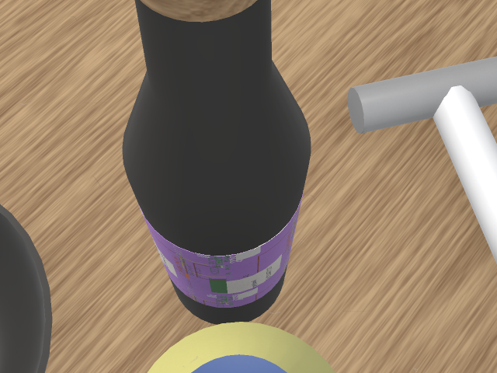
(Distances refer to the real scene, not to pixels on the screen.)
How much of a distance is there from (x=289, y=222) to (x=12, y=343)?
16.7 cm

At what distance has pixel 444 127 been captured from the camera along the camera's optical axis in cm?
33.3

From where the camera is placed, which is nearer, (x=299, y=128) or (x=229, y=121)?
(x=229, y=121)

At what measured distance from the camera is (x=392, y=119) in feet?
1.096

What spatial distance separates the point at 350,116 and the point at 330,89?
0.074 feet

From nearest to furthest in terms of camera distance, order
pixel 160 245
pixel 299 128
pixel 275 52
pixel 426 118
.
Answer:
1. pixel 299 128
2. pixel 160 245
3. pixel 426 118
4. pixel 275 52

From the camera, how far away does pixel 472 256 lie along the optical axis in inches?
12.57

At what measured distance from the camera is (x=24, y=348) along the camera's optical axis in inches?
11.13

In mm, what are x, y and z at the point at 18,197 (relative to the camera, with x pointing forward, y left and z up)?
(332, 128, -6)

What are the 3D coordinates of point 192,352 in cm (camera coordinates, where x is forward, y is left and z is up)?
(16.4, 1.5, -4.5)

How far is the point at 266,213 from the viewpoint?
0.585 ft

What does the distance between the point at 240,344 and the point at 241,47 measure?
7.9 centimetres

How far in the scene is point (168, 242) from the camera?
0.203 metres

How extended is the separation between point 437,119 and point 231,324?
21.0 cm

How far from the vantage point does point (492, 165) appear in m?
0.313

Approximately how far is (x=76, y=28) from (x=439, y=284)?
0.267 metres

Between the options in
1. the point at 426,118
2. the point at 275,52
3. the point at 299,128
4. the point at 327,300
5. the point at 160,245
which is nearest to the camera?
the point at 299,128

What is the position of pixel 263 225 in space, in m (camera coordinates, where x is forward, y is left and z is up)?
(0.184, -0.005, -0.012)

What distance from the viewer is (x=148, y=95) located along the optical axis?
0.155 m

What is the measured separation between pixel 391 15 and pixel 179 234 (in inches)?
10.31

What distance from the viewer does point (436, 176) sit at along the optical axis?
1.111 ft

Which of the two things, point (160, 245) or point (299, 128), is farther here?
point (160, 245)
